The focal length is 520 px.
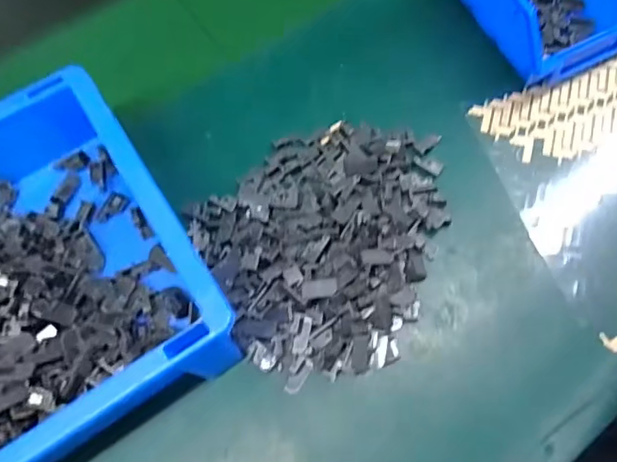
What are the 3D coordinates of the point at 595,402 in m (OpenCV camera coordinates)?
(0.173, 0.103, 0.299)

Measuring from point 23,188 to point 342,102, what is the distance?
0.23m

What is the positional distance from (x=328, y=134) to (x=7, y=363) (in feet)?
0.77

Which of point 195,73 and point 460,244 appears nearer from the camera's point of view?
point 460,244

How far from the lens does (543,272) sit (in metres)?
0.33

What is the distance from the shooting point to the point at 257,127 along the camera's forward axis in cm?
39.4

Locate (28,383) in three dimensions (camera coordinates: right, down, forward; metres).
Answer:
(-0.143, 0.078, 0.294)

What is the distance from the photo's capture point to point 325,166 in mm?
361

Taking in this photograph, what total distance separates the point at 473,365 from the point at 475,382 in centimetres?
1.0

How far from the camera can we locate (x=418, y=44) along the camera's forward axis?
387 mm

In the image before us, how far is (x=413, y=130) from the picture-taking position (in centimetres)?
36.5

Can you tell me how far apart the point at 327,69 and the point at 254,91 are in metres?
0.06

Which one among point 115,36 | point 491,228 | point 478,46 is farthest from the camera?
point 115,36

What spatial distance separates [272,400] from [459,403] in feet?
0.37

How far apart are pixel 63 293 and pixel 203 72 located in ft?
0.63

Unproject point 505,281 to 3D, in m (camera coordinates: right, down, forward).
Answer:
(0.131, 0.033, 0.332)

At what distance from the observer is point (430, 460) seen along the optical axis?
0.30 m

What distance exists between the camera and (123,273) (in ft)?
1.12

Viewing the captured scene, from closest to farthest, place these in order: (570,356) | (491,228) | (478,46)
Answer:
(570,356), (491,228), (478,46)

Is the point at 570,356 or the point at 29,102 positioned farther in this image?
the point at 29,102

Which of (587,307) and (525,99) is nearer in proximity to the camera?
(587,307)

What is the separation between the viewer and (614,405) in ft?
0.97

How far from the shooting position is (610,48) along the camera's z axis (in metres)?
0.35
